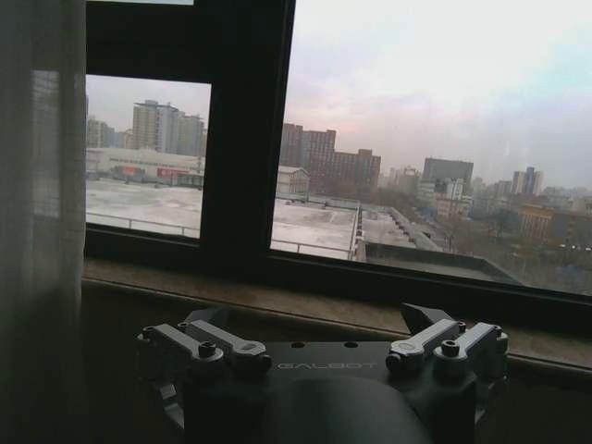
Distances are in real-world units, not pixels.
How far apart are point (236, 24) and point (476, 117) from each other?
0.38 metres

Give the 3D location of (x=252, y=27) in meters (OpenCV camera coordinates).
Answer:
(-0.065, -0.291, 0.526)

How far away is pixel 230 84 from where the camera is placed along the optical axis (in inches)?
21.49

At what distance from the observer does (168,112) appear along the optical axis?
61.1 cm

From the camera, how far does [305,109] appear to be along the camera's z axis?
0.56m

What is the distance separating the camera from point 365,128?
1.768 feet

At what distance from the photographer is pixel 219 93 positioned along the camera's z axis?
1.815ft

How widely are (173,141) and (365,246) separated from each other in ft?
1.19

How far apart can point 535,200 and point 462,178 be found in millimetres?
108

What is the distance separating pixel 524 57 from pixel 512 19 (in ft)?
0.18

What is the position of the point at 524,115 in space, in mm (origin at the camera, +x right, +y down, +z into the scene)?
(326, -162, 518)

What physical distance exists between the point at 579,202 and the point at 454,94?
0.23 meters

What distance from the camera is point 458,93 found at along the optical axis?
530 millimetres

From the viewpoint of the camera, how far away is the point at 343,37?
1.772 ft

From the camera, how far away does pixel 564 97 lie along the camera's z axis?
0.52 meters

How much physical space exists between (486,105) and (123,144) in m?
0.58

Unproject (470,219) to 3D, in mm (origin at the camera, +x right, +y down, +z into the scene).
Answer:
(257, -12, 541)

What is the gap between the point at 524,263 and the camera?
53.5cm
